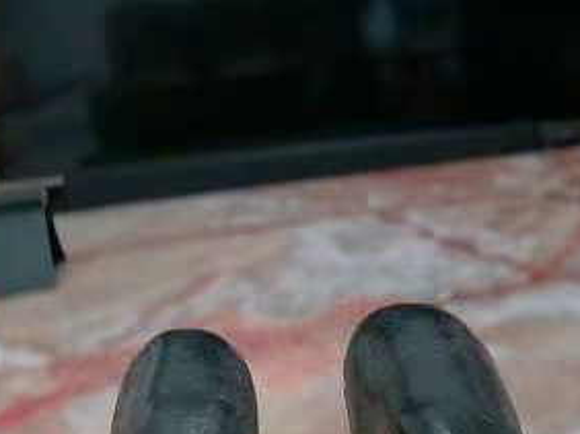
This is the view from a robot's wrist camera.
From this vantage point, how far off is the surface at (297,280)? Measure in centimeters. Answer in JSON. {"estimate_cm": 57.4}
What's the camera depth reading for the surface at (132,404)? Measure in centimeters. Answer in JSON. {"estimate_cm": 8.9}
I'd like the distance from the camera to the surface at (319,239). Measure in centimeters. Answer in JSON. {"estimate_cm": 65.4}
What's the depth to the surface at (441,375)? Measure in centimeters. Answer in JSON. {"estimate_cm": 8.5}
